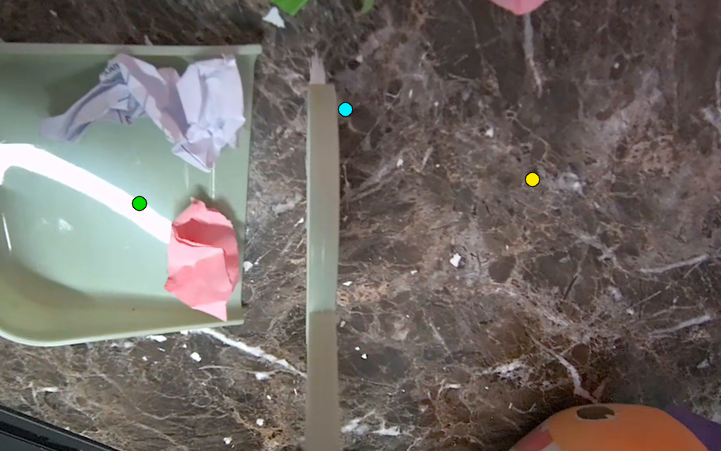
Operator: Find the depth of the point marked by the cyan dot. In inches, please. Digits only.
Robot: 7.6
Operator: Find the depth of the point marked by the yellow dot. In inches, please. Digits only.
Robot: 9.1
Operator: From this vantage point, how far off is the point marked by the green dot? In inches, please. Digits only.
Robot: 7.4
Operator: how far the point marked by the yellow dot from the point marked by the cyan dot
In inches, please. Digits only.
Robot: 4.1
